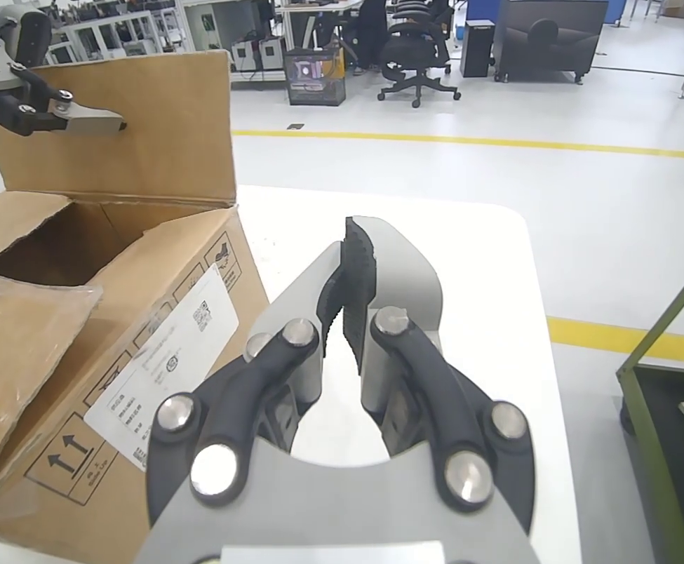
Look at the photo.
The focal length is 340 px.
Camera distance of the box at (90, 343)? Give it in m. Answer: 0.20
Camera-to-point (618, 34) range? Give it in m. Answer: 3.94
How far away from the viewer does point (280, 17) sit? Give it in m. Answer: 3.25
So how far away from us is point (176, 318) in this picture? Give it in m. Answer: 0.25
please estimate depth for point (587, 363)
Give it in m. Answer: 0.97
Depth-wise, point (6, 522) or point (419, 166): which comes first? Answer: point (6, 522)
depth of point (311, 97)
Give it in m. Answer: 2.75
